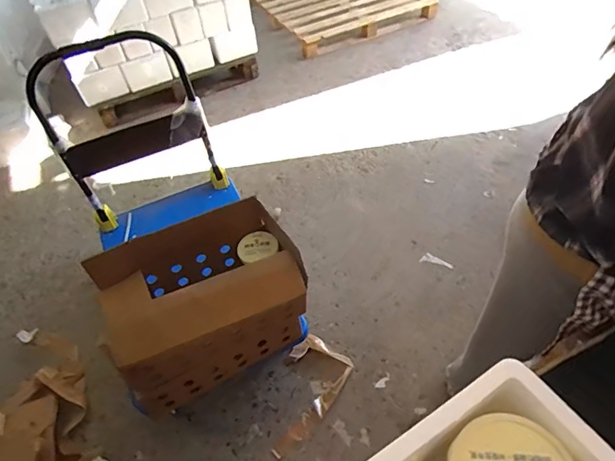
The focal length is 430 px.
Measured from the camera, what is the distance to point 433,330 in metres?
1.54

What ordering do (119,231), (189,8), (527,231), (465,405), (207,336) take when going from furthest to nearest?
1. (189,8)
2. (119,231)
3. (207,336)
4. (527,231)
5. (465,405)

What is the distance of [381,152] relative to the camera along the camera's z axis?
2.15 m

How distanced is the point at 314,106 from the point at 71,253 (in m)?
1.43

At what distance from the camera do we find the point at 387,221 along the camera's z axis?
1.84 metres

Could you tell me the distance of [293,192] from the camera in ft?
6.62

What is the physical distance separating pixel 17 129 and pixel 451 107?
239.8 centimetres

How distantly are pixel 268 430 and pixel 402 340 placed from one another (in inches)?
21.24

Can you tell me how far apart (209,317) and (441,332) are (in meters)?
0.87

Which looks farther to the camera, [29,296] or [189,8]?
[189,8]

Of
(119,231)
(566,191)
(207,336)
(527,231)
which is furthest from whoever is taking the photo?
(119,231)

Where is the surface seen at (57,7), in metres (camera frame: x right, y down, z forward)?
(-1.277, -1.142, 2.218)

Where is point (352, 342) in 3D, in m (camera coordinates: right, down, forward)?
(0.159, 0.394, 1.528)

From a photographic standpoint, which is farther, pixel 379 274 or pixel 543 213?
pixel 379 274

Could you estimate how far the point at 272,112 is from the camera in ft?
7.55

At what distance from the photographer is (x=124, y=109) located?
2493 mm

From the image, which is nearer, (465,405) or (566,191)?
(465,405)

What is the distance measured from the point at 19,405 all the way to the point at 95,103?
165.2 centimetres

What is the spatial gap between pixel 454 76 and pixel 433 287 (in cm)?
144.8

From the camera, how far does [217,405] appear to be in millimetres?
1424

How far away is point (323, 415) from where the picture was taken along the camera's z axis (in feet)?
4.46

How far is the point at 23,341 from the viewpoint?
5.331ft

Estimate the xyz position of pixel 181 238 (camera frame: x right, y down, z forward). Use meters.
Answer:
(-0.338, 0.020, 1.165)
